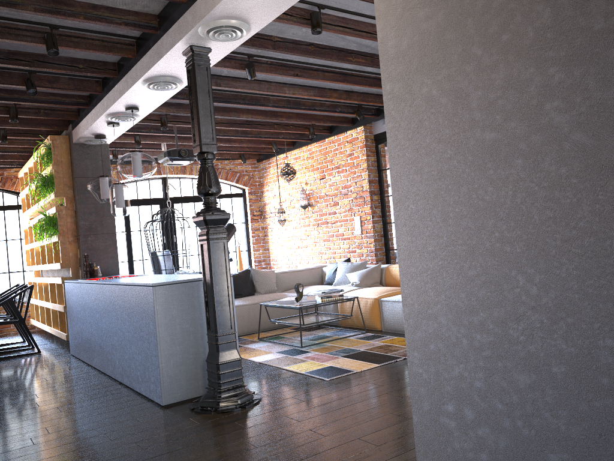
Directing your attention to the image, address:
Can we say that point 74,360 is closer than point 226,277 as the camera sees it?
No

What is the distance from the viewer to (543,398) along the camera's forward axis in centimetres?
154

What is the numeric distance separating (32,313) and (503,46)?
864cm

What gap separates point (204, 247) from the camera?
3559 mm

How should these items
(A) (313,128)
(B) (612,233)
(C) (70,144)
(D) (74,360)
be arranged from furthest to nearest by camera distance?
(A) (313,128) → (C) (70,144) → (D) (74,360) → (B) (612,233)

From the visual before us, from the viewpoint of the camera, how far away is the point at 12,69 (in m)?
4.53

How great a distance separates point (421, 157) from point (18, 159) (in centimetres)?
760

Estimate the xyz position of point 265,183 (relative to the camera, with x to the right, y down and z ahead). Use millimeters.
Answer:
(-745, -917, 9647)

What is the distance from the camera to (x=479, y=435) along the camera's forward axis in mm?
1737

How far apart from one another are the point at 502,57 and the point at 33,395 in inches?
168

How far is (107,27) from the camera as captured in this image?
3.91 meters

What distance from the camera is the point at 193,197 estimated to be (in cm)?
971

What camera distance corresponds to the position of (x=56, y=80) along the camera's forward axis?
15.8ft

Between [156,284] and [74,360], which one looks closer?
[156,284]

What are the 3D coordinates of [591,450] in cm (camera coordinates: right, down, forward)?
(77, 59, 144)

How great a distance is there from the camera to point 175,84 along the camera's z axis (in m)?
4.38

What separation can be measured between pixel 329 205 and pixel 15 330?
17.7ft

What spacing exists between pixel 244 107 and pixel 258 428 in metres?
4.40

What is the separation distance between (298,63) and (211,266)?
244 centimetres

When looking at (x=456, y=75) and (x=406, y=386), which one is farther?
(x=406, y=386)

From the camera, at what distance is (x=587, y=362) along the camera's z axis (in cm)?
143

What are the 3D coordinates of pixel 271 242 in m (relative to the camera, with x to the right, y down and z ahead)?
(-0.65, 0.16, 9.63)

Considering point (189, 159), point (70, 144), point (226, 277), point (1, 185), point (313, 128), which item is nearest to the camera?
point (226, 277)
